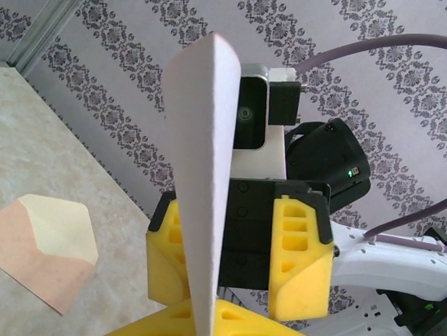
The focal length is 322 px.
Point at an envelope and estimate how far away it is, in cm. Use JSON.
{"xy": [34, 249], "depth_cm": 46.5}
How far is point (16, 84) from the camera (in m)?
0.674
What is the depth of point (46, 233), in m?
0.499
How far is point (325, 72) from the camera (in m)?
0.643
